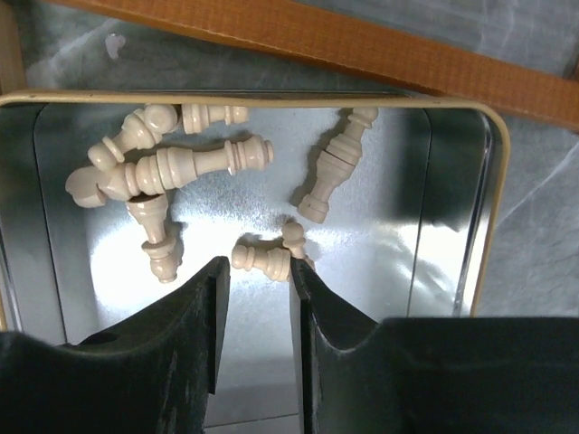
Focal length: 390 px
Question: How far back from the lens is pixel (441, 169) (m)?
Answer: ~0.194 m.

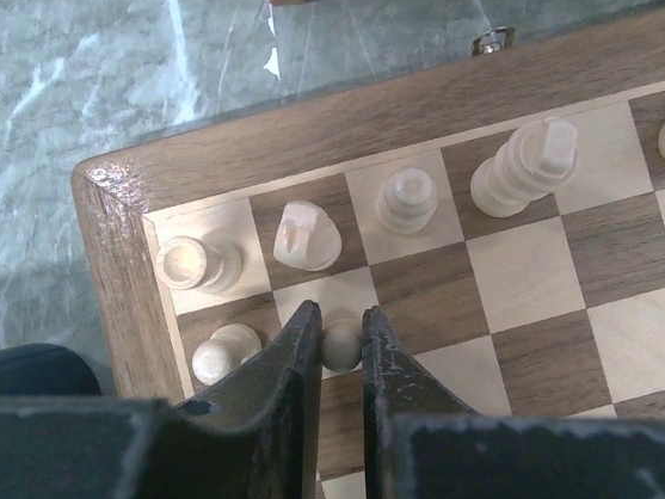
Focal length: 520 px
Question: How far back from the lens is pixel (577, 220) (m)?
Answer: ~0.155 m.

